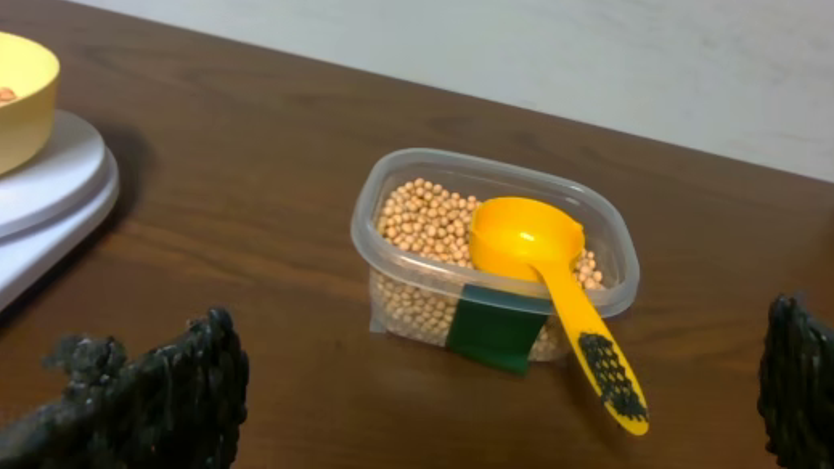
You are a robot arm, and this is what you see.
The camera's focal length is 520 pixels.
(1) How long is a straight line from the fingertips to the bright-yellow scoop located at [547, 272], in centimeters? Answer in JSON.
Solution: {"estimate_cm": 17.4}
